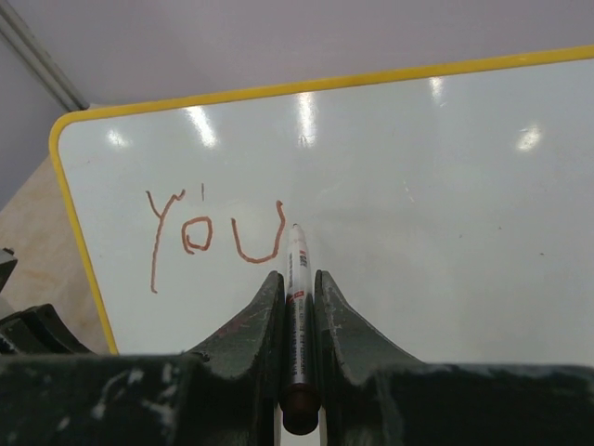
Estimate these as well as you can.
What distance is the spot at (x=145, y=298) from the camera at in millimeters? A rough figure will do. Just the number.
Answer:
291
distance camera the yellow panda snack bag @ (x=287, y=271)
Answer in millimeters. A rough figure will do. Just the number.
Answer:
not in view
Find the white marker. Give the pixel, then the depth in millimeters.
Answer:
(x=296, y=254), 164mm
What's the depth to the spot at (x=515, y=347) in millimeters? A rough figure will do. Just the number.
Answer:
238
